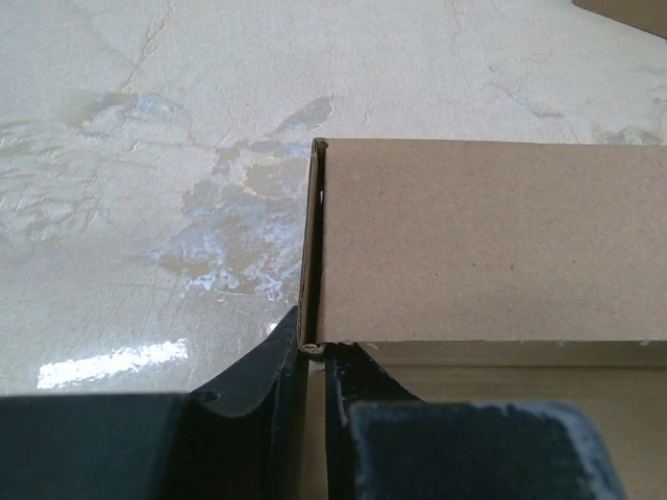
which of point x=171, y=126 and point x=203, y=348 does the camera see from farther away
Use a full sentence.
=> From the camera's viewpoint, the farther of point x=171, y=126 and point x=203, y=348 is point x=171, y=126.
which of point x=450, y=458 and point x=202, y=83 does the camera see from farther away
Use a full sentence.
=> From the camera's viewpoint, the farther of point x=450, y=458 and point x=202, y=83 is point x=202, y=83.
which of point x=81, y=371 and point x=403, y=84 does the camera see from farther away
Use a full sentence.
=> From the camera's viewpoint, the farther of point x=81, y=371 and point x=403, y=84 is point x=403, y=84.
